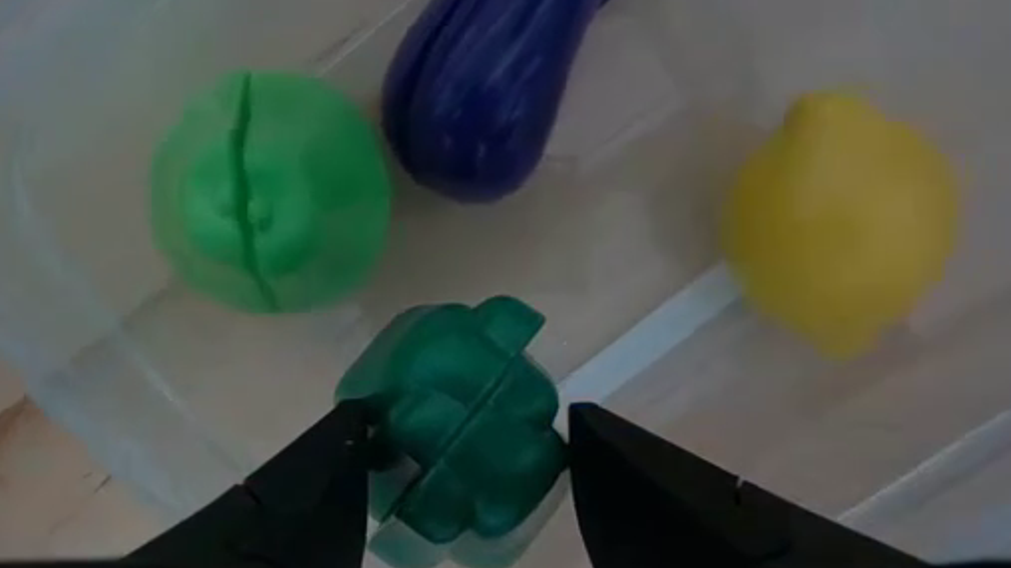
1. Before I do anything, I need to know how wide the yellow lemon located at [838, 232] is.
4.4 centimeters
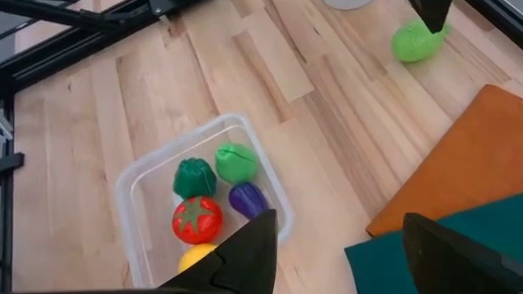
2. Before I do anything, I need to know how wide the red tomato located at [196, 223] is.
5.5 centimeters
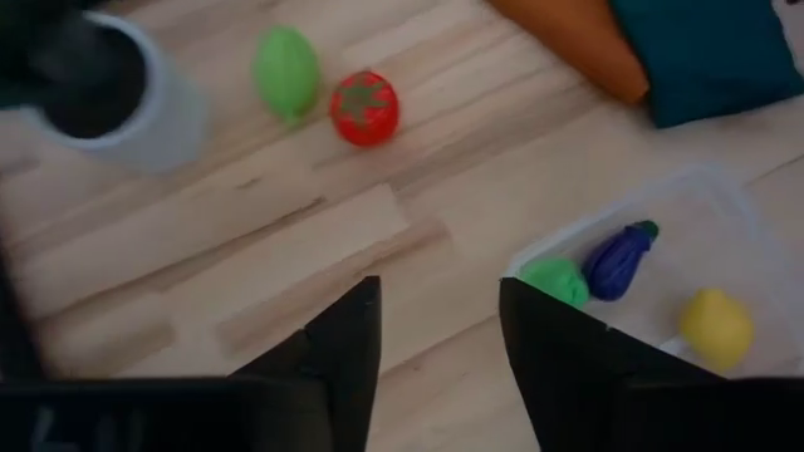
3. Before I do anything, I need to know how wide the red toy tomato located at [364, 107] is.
5.0 centimeters
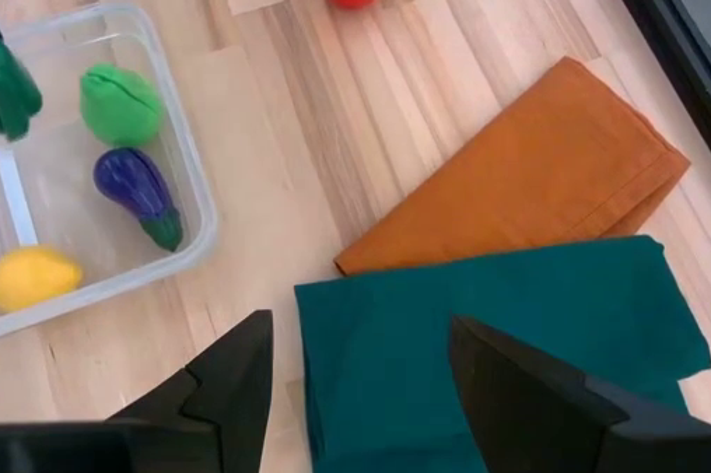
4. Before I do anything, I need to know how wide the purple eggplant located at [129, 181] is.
2.8 centimeters
